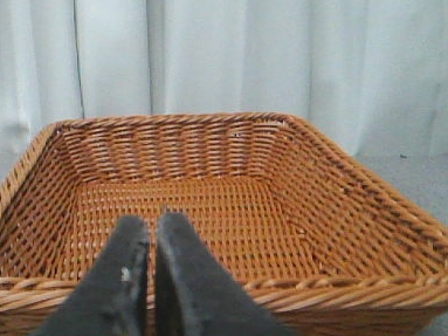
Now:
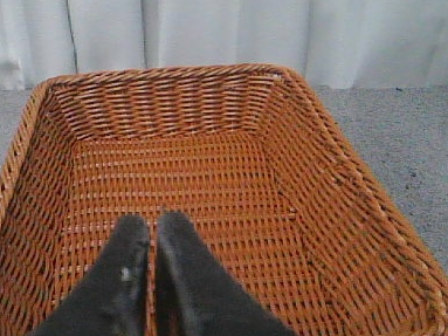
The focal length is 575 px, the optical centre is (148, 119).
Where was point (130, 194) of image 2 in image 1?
hidden
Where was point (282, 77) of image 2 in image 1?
[286, 122]
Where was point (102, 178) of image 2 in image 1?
[106, 209]
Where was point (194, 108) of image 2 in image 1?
[200, 153]
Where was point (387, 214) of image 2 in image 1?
[398, 202]
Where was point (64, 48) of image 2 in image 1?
[74, 109]
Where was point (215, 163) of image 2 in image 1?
[222, 198]
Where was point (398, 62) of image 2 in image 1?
[399, 128]
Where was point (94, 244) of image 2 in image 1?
[97, 255]
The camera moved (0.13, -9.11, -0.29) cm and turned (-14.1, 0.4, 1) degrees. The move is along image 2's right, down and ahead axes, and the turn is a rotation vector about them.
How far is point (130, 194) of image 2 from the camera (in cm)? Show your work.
In image 1: hidden, so can't triangulate
Estimated depth ~ 45.0 cm
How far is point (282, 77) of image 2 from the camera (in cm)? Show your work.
In image 1: (286, 122)
Lens distortion: small
With the camera's turn undone = (286, 122) rotated by (14.1, -0.4, -1) degrees = (285, -25)
Disparity in y = -25 - 77 = -102 px
Pixels from centre = -25 - 119 = -144 px
Depth = (focal length * move down - pixels from centre * move ahead) / disparity = (575 * (-9.11) - (-144) * (-0.29)) / (-102) = (-5238.25 - 41.76) / (-102) = -5280.01 / (-102) = 51.8 cm
